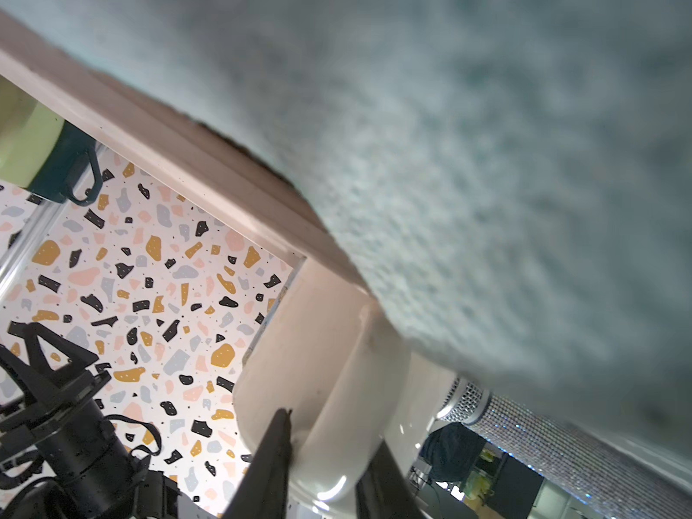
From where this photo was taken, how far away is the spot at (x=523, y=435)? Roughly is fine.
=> 20 cm
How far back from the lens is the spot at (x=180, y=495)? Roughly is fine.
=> 38 cm
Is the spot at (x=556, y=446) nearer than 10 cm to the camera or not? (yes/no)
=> no
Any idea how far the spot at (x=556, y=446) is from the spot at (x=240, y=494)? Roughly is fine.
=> 23 cm
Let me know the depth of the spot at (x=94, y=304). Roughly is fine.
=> 70 cm
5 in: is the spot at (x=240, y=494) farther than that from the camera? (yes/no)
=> no
